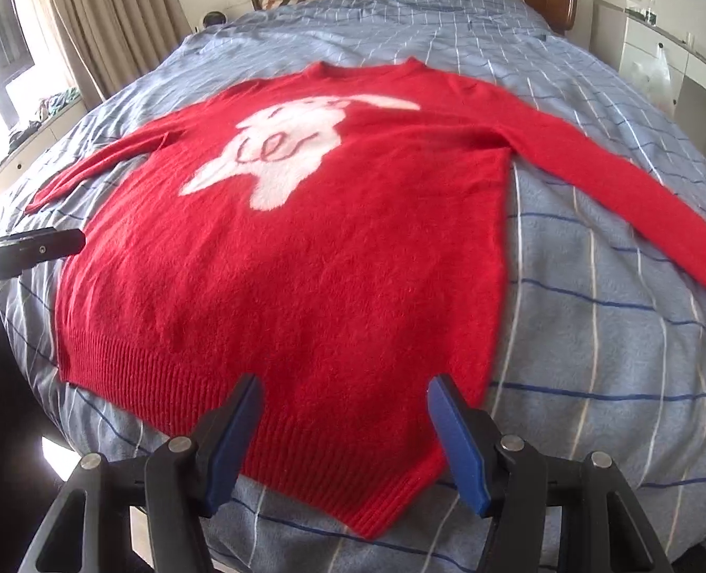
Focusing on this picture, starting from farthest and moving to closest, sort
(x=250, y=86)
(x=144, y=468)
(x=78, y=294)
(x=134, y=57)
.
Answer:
(x=134, y=57), (x=250, y=86), (x=78, y=294), (x=144, y=468)

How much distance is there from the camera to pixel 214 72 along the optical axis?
20.70 inches

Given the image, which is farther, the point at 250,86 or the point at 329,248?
the point at 250,86

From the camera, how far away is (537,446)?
114mm

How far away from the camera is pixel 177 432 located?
0.15 m

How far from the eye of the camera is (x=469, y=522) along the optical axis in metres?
0.12

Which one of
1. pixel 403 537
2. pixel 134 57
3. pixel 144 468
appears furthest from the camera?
pixel 134 57

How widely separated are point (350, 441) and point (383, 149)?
0.19m

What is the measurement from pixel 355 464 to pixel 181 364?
10.3cm

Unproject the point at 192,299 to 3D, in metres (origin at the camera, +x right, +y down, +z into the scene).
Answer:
(-0.089, 0.007, 0.164)

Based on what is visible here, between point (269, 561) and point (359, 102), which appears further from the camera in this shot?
point (359, 102)

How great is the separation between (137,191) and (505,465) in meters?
0.32

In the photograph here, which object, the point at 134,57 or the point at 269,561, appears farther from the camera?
the point at 134,57

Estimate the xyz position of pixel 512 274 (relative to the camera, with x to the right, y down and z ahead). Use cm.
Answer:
(8.0, -0.7, 14.9)

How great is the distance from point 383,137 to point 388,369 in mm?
175

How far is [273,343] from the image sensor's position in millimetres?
148

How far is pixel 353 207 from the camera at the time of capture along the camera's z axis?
17.9 centimetres

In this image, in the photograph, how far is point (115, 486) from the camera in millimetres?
52

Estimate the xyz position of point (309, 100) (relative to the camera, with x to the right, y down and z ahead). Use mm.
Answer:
(-46, -204, 313)

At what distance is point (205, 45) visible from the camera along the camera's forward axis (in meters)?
0.87

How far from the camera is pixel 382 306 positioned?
0.15m

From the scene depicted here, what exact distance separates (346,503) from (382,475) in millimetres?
26

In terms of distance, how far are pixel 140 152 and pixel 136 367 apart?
0.956ft
